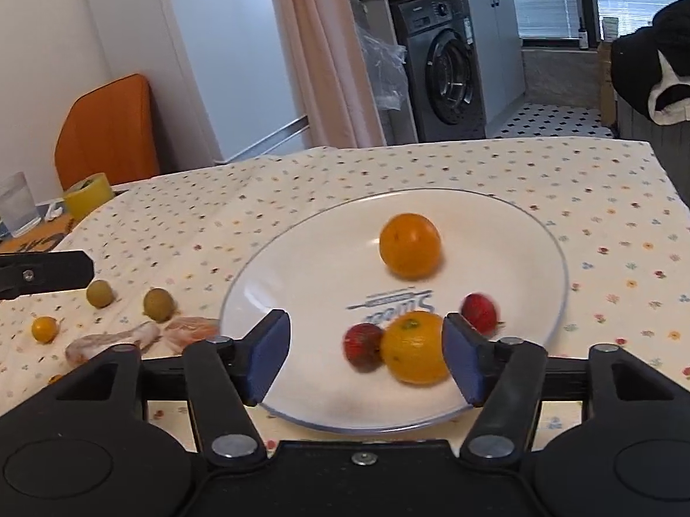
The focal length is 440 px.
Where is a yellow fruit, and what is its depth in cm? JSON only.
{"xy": [411, 345], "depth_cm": 20.5}
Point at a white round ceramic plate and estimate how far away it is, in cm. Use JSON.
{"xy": [323, 271], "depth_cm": 31.1}
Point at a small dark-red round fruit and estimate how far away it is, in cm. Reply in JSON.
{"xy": [362, 340], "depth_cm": 22.6}
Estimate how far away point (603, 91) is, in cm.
205.6
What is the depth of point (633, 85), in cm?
88.0
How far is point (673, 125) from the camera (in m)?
0.863
